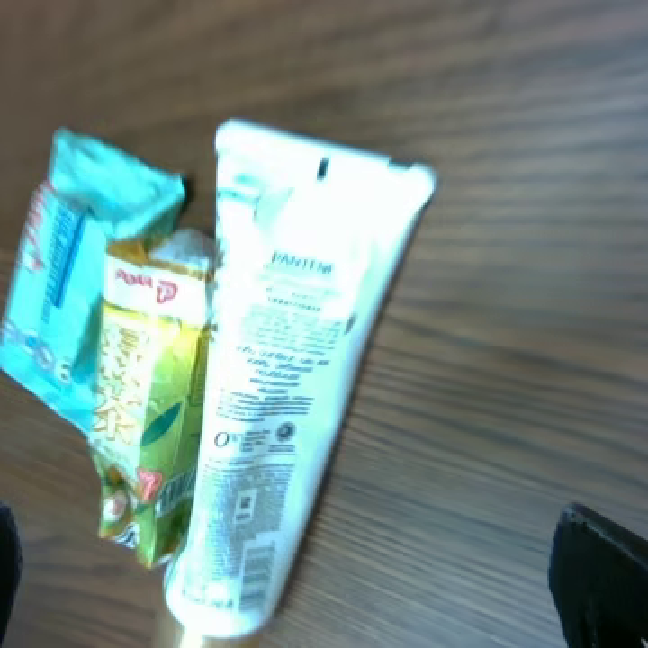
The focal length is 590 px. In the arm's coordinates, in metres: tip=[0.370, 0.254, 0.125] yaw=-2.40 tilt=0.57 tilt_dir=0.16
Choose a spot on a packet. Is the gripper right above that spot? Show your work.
Packet: pixel (153, 308)
Spot straight below the gripper: (457, 377)
Offset right in the image ≈ -0.104 m
Offset up in the image ≈ 0.022 m
Image right, in the arm's axes = (cos(yaw), sin(yaw)) = (cos(-2.40), sin(-2.40)) = (-0.737, -0.675)
Image up, in the arm's axes = (-sin(yaw), cos(yaw)) = (0.675, -0.737)
Move = offset right × image right + offset up × image up = -0.104 × (-0.737, -0.675) + 0.022 × (0.675, -0.737) = (0.091, 0.054) m
Target = tip + move = (0.370, 0.254) + (0.091, 0.054) = (0.461, 0.308) m
Distance to move = √(0.091² + 0.054²) = 0.106 m
Lined up (within 0.02 m)? 0.106 ≥ 0.02, so no
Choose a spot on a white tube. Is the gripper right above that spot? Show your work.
White tube: pixel (317, 200)
Spot straight below the gripper: (457, 377)
Offset right in the image ≈ -0.043 m
Offset up in the image ≈ 0.063 m
Image right, in the arm's axes = (cos(yaw), sin(yaw)) = (cos(-2.40), sin(-2.40)) = (-0.737, -0.675)
Image up, in the arm's axes = (-sin(yaw), cos(yaw)) = (0.675, -0.737)
Move = offset right × image right + offset up × image up = -0.043 × (-0.737, -0.675) + 0.063 × (0.675, -0.737) = (0.074, -0.017) m
Target = tip + move = (0.370, 0.254) + (0.074, -0.017) = (0.444, 0.237) m
Distance to move = √(0.074² + (-0.017)²) = 0.076 m
Lined up (within 0.02 m)? 0.076 ≥ 0.02, so no
